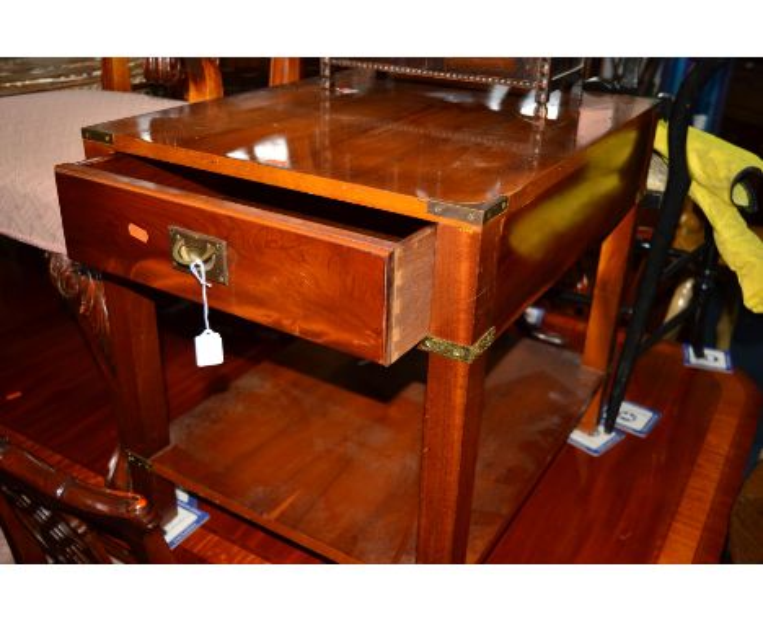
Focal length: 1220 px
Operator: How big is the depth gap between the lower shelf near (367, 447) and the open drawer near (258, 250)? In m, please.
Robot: 0.48
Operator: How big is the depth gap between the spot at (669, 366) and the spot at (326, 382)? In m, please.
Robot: 0.30
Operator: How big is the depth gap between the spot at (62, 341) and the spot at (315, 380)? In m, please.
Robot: 0.35
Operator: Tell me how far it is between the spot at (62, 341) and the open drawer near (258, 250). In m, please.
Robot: 1.10
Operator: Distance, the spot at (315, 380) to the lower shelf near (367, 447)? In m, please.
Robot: 0.21
